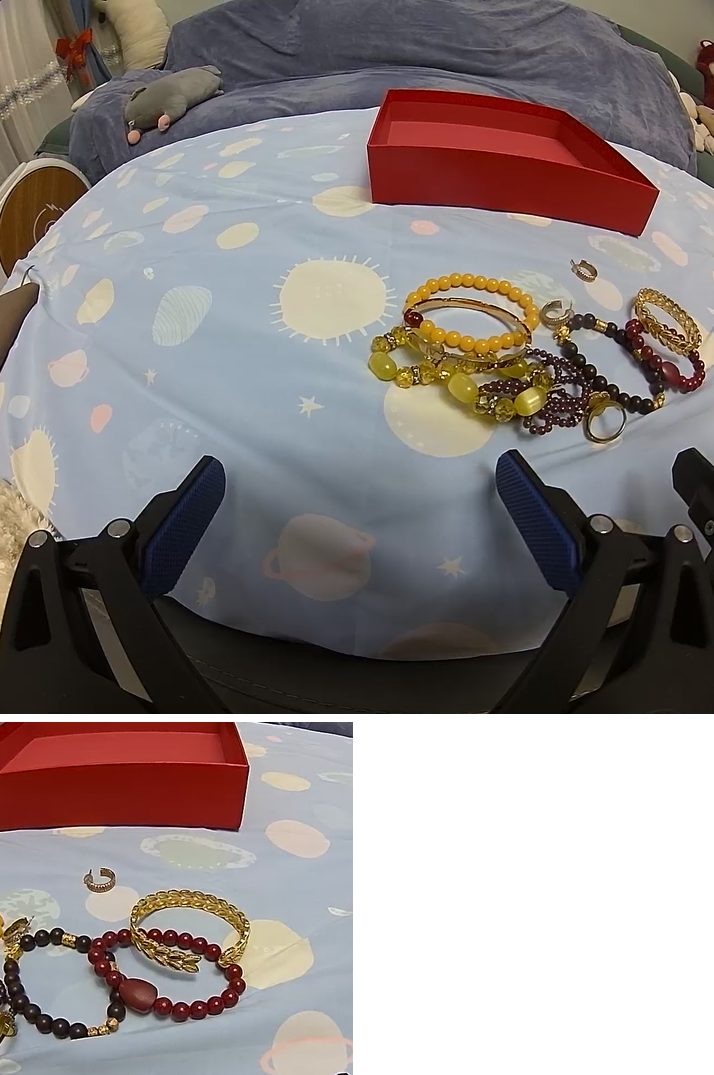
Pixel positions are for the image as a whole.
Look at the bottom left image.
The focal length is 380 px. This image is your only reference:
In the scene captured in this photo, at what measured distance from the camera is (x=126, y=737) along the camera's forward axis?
0.426 metres

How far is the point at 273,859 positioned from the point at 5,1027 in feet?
0.614

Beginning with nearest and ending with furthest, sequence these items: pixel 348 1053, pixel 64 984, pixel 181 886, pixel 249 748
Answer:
pixel 348 1053
pixel 64 984
pixel 181 886
pixel 249 748

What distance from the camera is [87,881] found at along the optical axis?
22.1 cm

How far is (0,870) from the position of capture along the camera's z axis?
0.763ft

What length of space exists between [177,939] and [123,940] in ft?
0.087

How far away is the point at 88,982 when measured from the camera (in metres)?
0.169

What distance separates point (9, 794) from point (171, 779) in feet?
0.373

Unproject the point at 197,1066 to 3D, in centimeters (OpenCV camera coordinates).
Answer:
(0.9, 6.5, 13.8)

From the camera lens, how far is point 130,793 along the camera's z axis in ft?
0.823

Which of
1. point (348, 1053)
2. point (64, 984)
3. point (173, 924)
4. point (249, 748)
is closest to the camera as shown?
point (348, 1053)

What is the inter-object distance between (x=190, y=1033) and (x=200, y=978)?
0.096 feet

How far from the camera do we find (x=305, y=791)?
0.332 metres

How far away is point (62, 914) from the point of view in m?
0.202

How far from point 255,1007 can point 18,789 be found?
21.0 cm

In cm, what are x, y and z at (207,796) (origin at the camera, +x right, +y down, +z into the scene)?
(2.0, -7.0, 25.1)

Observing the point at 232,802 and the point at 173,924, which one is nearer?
the point at 173,924

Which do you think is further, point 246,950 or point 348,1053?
point 246,950

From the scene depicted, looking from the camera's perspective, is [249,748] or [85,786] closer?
[85,786]

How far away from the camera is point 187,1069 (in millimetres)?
137

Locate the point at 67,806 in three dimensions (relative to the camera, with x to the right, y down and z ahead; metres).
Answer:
(-0.075, -0.067, 0.257)

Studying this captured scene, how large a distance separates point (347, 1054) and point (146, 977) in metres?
0.097

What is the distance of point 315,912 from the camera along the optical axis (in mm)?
208
